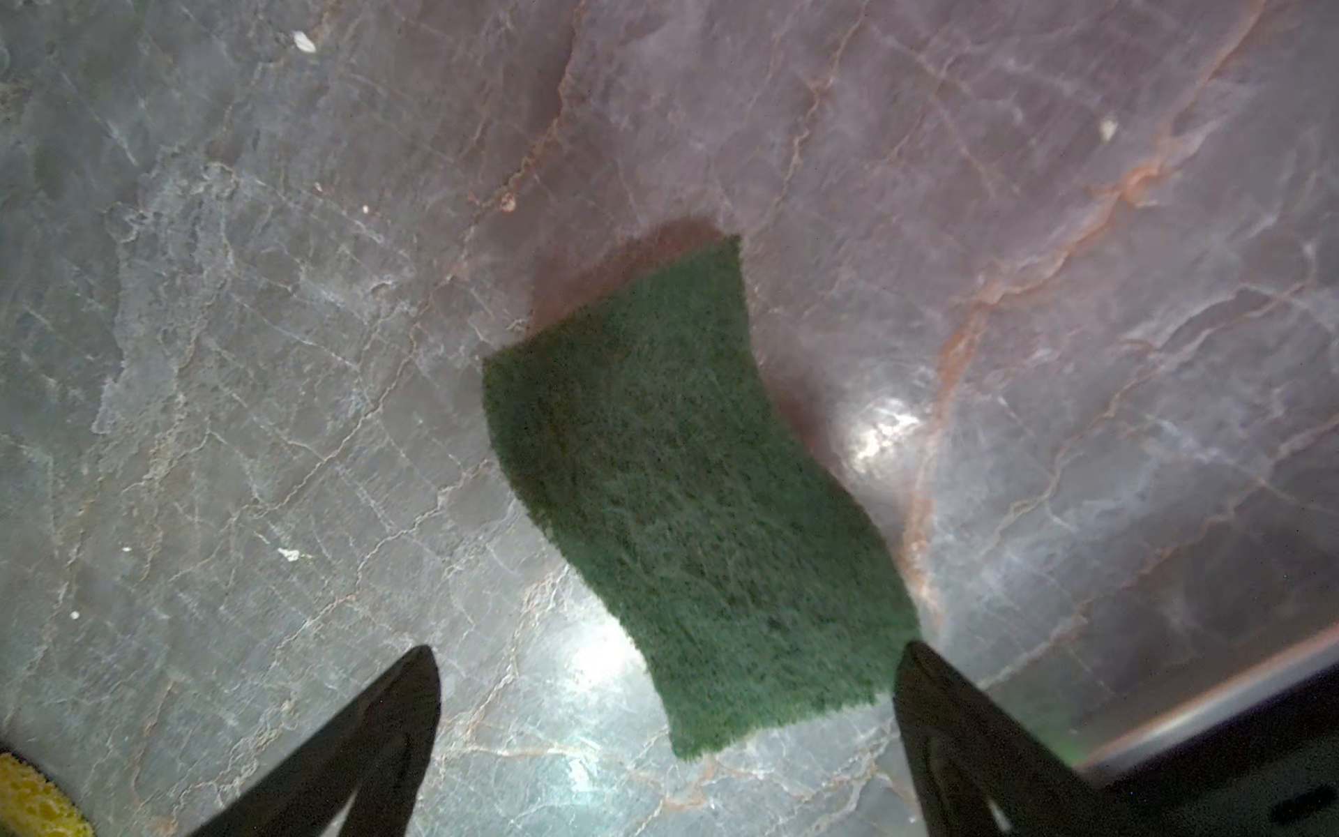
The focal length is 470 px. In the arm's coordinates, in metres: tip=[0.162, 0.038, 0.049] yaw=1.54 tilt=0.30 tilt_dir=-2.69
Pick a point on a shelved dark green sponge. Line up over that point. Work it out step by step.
Shelved dark green sponge: pixel (722, 545)
Spot straight below the gripper: (676, 611)
Error right in the image ~ 0.011 m
Error up in the image ~ 0.016 m
Image right, in the arm's axes = (cos(yaw), sin(yaw)) = (cos(1.54), sin(1.54)) = (0.031, 1.000)
Image up, in the arm's axes = (-sin(yaw), cos(yaw)) = (-1.000, 0.031)
Move = error right * image right + error up * image up = 0.011 * (0.031, 1.000) + 0.016 * (-1.000, 0.031) = (-0.016, 0.011) m
New position = tip + move = (0.162, 0.038) + (-0.016, 0.011) = (0.146, 0.049) m
Length of the move = sqrt((-0.016)**2 + 0.011**2) = 0.019 m
Lined up to begin with (within 0.02 m)? 0.019 < 0.02, so yes
